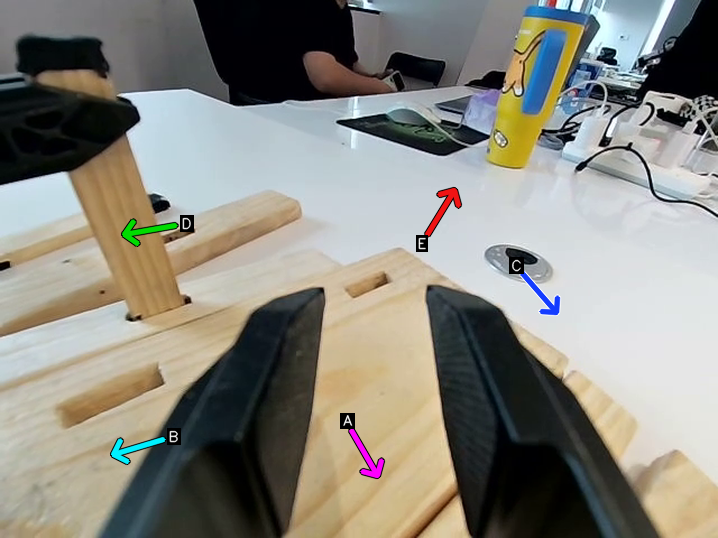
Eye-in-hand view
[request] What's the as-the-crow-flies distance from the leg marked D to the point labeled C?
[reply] ~27.3 cm.
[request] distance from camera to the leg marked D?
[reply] ~15.2 cm.
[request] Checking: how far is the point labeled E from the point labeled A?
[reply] ~38.8 cm.
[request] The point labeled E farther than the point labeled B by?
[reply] ~32.2 cm.
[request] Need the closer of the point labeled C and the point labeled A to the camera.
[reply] The point labeled A.
